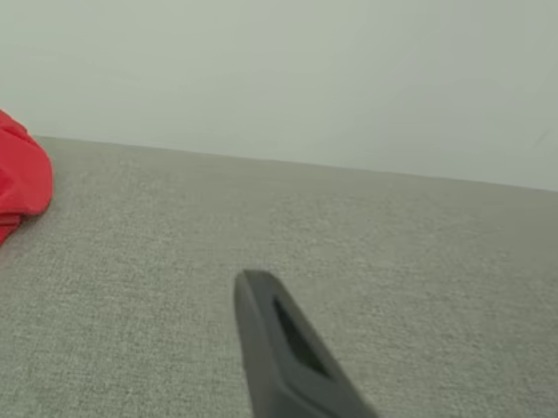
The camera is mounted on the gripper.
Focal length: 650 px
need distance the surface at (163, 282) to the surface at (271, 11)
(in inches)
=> 15.6
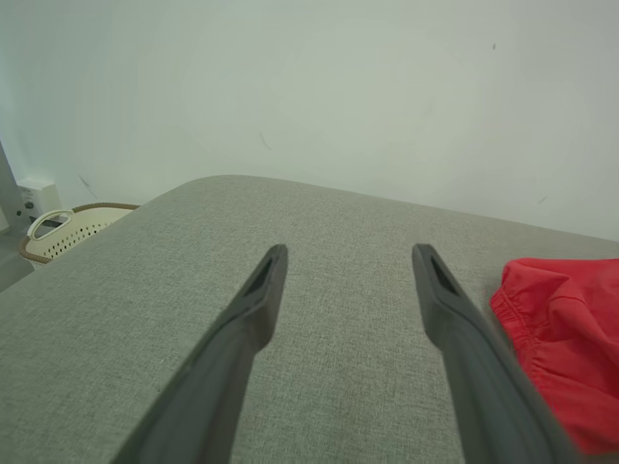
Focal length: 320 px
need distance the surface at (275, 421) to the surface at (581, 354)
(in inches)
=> 7.5
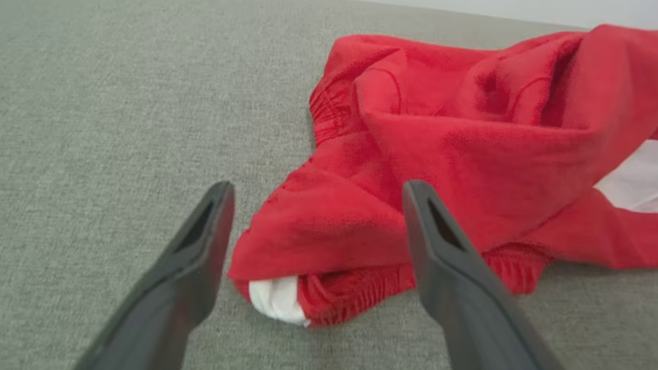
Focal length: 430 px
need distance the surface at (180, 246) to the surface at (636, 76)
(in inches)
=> 8.0
